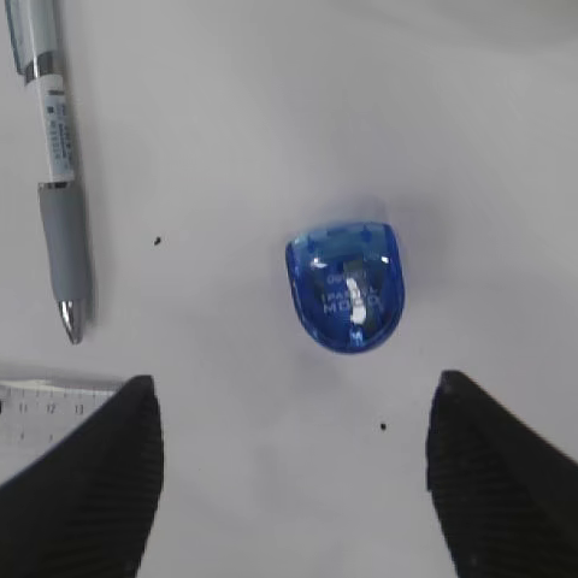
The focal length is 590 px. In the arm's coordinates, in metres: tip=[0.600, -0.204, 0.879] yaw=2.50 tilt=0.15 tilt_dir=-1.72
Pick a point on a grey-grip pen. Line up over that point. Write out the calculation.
Grey-grip pen: pixel (58, 181)
Going straight down, the gripper lands at: (303, 283)
Error right in the image: about -0.081 m
Error up in the image: about 0.030 m
Image right, in the arm's axes = (cos(yaw), sin(yaw)) = (cos(2.50), sin(2.50)) = (-0.801, 0.598)
Image up, in the arm's axes = (-sin(yaw), cos(yaw)) = (-0.598, -0.801)
Move = error right * image right + error up * image up = -0.081 * (-0.801, 0.598) + 0.030 * (-0.598, -0.801) = (0.047, -0.072) m
New position = tip + move = (0.600, -0.204) + (0.047, -0.072) = (0.647, -0.276) m
Length of the move = sqrt(0.047^2 + (-0.072)^2) = 0.086 m
Lined up before the move (within 0.02 m)? 0.086 >= 0.02, so no
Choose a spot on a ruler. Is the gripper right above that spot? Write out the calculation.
Ruler: pixel (7, 403)
Going straight down, the gripper lands at: (303, 283)
Error right in the image: about -0.107 m
Error up in the image: about -0.052 m
Image right, in the arm's axes = (cos(yaw), sin(yaw)) = (cos(2.50), sin(2.50)) = (-0.801, 0.598)
Image up, in the arm's axes = (-sin(yaw), cos(yaw)) = (-0.598, -0.801)
Move = error right * image right + error up * image up = -0.107 * (-0.801, 0.598) + (-0.052) * (-0.598, -0.801) = (0.117, -0.022) m
New position = tip + move = (0.600, -0.204) + (0.117, -0.022) = (0.717, -0.226) m
Length of the move = sqrt(0.117^2 + (-0.022)^2) = 0.119 m
Lined up (within 0.02 m)? 0.119 >= 0.02, so no
